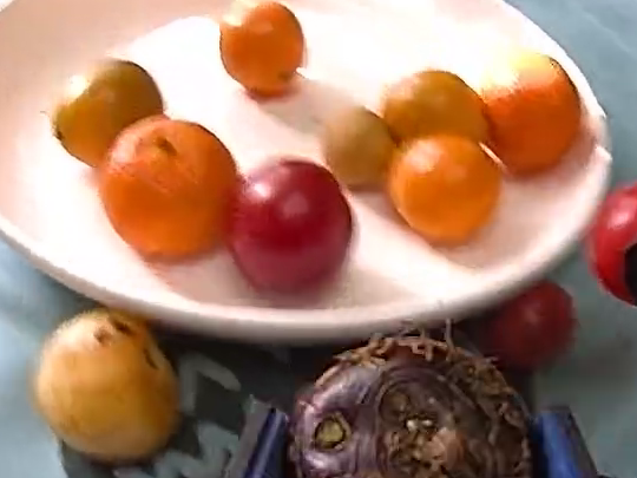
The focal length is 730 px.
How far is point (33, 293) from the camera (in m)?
0.208
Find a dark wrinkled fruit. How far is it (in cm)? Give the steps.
Position in the image: (411, 459)
Edge pixels: (291, 468), (530, 455)
Span in the image = √((530 - 291)² + (468 - 455)²) = 239 px
Physical span ≈ 3.7 cm
Distance from the camera = focal length × physical span / span in the image = 730 × 3.7 / 239 = 11.3 cm
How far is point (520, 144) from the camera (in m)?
0.266
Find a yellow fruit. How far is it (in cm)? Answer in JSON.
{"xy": [103, 374], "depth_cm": 16.5}
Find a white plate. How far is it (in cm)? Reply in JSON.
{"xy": [379, 18], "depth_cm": 35.5}
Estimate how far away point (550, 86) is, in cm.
26.1
